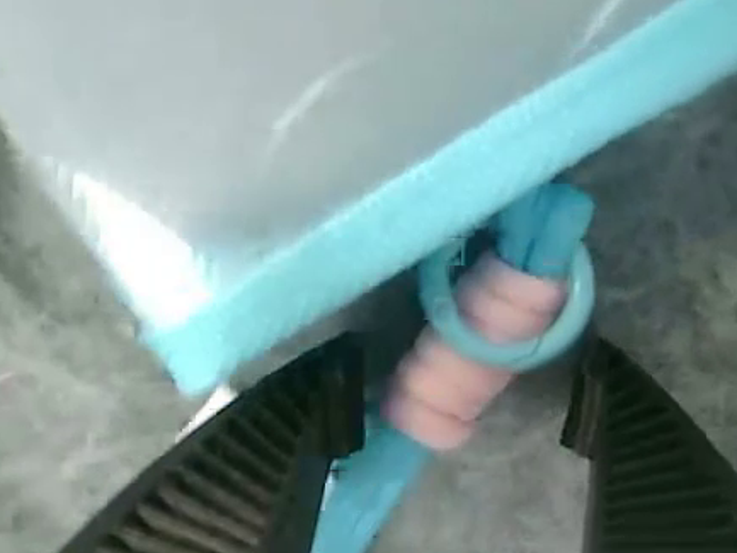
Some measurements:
the spot at pixel column 142, row 545 z-depth (centimetres): 8.6
depth to the spot at pixel column 390, row 153 (centimetres): 12.4
the spot at pixel column 690, row 199 ↔ the spot at pixel column 142, row 545 distance (centimetres): 9.3
